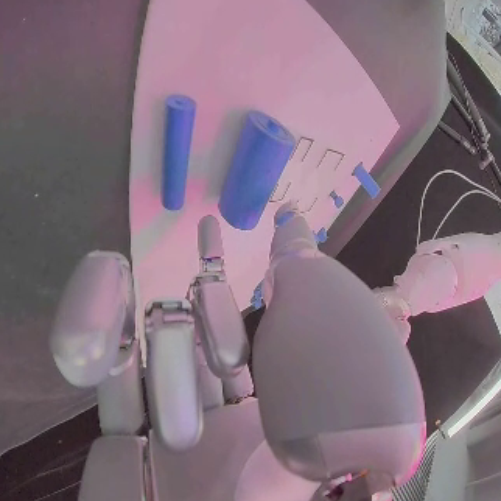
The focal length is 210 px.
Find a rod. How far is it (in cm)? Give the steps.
Pixel: (178, 148)
Endpoints: (174, 209), (181, 96)
Size in pixels = √((181 - 174)² + (209 - 96)²) = 113 px
True size ≈ 4.9 cm
Depth = focal length × true size / size in pixels = 210 × 4.9 / 113 = 9.1 cm
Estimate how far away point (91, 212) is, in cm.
9.3
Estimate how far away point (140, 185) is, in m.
0.102
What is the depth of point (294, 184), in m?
0.180
